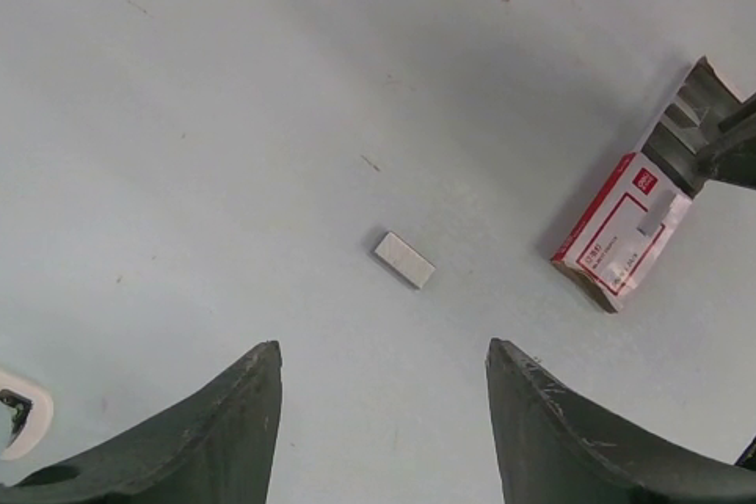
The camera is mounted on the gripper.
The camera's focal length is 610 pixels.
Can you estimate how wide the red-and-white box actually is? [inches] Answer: 1.7in wide.
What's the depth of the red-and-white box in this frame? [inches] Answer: Approximately 11.5in.
